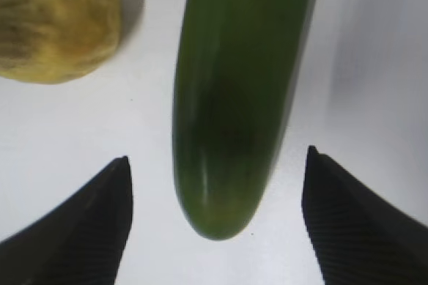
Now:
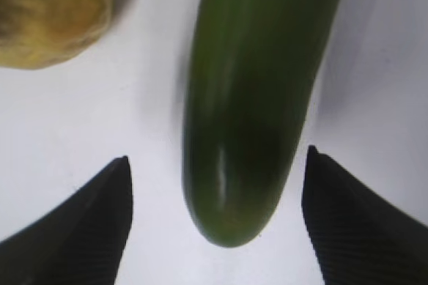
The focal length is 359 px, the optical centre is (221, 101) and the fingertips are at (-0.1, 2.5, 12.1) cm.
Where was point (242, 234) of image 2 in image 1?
[228, 227]
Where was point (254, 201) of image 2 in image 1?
[235, 197]
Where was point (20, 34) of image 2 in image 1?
[37, 55]
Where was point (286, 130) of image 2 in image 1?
[262, 131]
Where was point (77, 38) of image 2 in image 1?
[86, 56]
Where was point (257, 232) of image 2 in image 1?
[243, 226]
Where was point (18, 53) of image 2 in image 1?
[38, 70]
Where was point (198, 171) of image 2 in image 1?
[183, 170]
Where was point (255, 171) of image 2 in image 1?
[231, 168]
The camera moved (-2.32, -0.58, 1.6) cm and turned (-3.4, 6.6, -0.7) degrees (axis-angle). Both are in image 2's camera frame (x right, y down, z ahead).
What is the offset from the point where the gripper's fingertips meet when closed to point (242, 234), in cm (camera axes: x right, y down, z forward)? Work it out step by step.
Same point in image 1: (228, 227)
Lens distortion: small
Without the rotation = (228, 227) rotated by (3.4, -6.6, 0.7) degrees = (185, 204)
Disparity in x = 185 − 242 = -57 px
Pixels from centre = 185 − 221 = -36 px
Depth = (focal length × move right − pixels from centre × move ahead) / disparity = (359 × (-2.32) − (-36) × 1.6) / (-57) = (-832.88 − (-57.6)) / (-57) = -775.28 / (-57) = 13.6 cm
Right of the camera = (x − centre x) × depth / focal length = (242 − 221) × 13.6 / 359 = 0.8 cm
Down from the camera = (y − centre y) × depth / focal length = (234 − 101) × 13.6 / 359 = 5.0 cm
Offset = (right, down, depth) − fingertips = (0.8, 5.0, 13.6) − (-0.1, 2.5, 12.1) = (0.9, 2.5, 1.5) cm
Is that point where the fingertips would close? no
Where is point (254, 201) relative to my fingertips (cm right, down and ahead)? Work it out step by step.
Same point in image 1: (235, 197)
Lens distortion: small
Without the rotation = (235, 197) rotated by (3.4, -6.6, 0.7) degrees = (193, 175)
Disparity in x = 193 − 254 = -61 px
Pixels from centre = 193 − 221 = -28 px
Depth = (focal length × move right − pixels from centre × move ahead) / disparity = (359 × (-2.32) − (-28) × 1.6) / (-61) = (-832.88 − (-44.8)) / (-61) = -788.08 / (-61) = 12.9 cm
Right of the camera = (x − centre x) × depth / focal length = (254 − 221) × 12.9 / 359 = 1.2 cm
Down from the camera = (y − centre y) × depth / focal length = (201 − 101) × 12.9 / 359 = 3.6 cm
Offset = (right, down, depth) − fingertips = (1.2, 3.6, 12.9) − (-0.1, 2.5, 12.1) = (1.3, 1.1, 0.8) cm
Is that point where the fingertips would close? maybe
